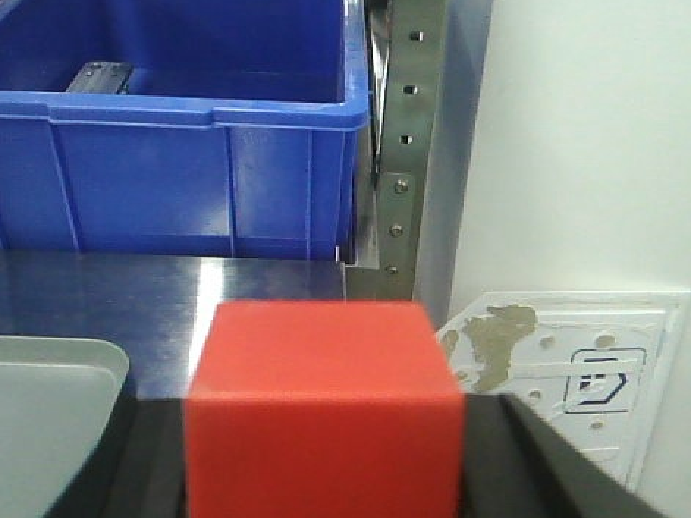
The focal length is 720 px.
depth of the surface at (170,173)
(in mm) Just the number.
569
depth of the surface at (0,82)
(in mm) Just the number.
651
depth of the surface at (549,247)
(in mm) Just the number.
843
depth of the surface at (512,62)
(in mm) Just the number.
738
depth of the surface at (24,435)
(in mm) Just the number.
411
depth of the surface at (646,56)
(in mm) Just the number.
735
